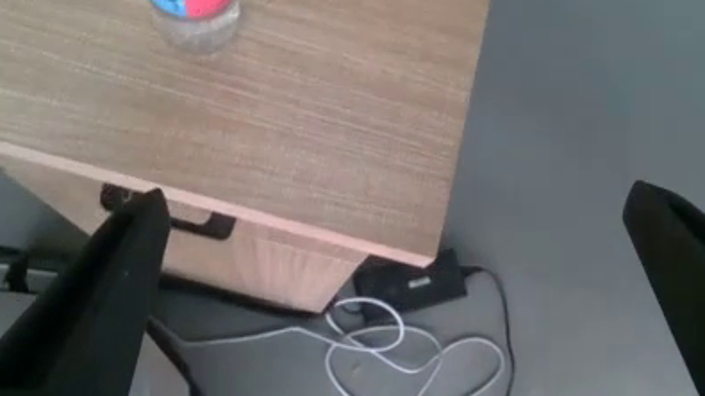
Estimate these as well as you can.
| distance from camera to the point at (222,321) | 109.7 cm. |
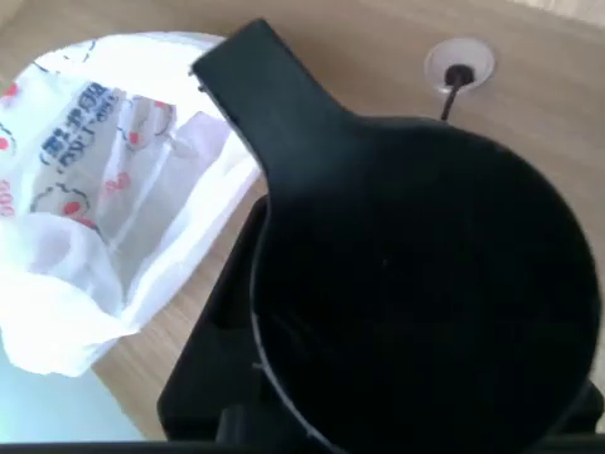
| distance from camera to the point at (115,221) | 40.1 cm. |
